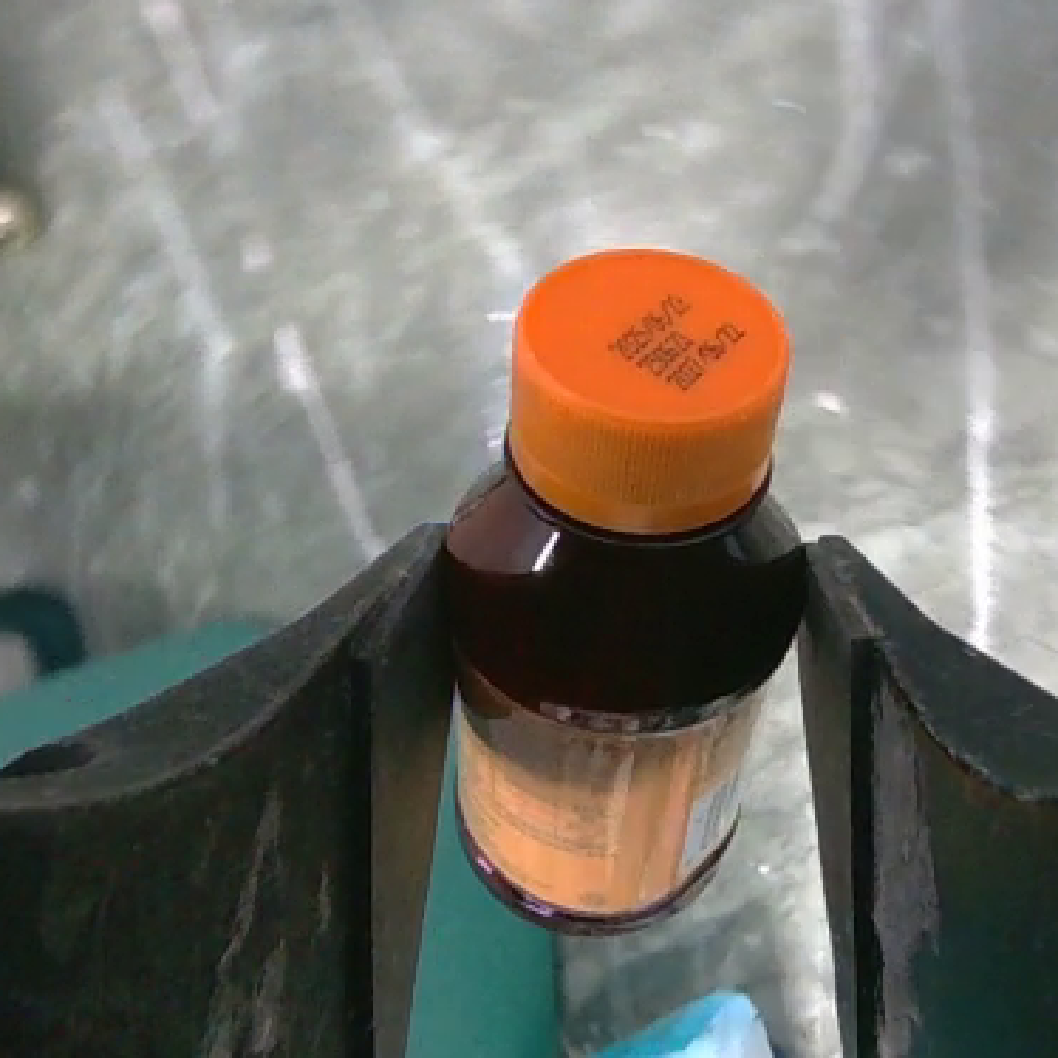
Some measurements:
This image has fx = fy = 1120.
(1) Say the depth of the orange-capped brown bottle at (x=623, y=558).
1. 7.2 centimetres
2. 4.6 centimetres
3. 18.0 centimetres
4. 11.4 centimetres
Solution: 4. 11.4 centimetres
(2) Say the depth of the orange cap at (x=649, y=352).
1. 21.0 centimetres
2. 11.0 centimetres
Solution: 2. 11.0 centimetres
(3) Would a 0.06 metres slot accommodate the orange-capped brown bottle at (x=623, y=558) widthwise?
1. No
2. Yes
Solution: 2. Yes
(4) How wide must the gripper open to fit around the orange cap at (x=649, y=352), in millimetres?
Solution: 26 millimetres.
